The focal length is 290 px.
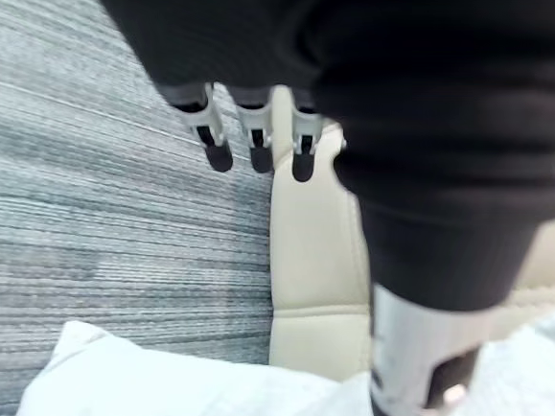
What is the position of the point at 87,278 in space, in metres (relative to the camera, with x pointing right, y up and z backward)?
(-0.174, -0.065, -0.276)

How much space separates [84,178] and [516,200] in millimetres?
341

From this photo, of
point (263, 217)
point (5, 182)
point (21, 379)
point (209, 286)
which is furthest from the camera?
point (263, 217)

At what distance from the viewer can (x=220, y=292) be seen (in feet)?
1.11

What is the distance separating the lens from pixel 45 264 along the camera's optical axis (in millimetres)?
262

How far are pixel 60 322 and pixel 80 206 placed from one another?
105 mm

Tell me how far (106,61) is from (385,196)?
391 mm

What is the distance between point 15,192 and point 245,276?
9.11 inches

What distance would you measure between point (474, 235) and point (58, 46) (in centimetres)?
41.2

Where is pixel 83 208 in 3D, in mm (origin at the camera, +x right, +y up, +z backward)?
(-184, -1, -291)

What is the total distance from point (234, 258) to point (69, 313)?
0.16 m

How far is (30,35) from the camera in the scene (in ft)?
1.01

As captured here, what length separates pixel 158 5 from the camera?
0.173 feet

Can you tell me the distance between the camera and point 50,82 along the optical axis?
0.31 meters

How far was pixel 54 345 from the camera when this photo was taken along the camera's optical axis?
249mm

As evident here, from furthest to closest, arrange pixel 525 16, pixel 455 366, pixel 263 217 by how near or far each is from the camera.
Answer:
pixel 263 217 → pixel 455 366 → pixel 525 16

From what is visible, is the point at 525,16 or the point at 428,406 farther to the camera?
the point at 428,406

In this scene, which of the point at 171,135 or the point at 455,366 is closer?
the point at 455,366

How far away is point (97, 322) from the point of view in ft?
0.88

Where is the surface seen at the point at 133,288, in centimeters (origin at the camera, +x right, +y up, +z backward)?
(-14.2, -8.1, -29.3)

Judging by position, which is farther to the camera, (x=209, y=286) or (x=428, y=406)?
(x=209, y=286)

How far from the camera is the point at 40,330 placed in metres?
0.25

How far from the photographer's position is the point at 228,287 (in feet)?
1.13
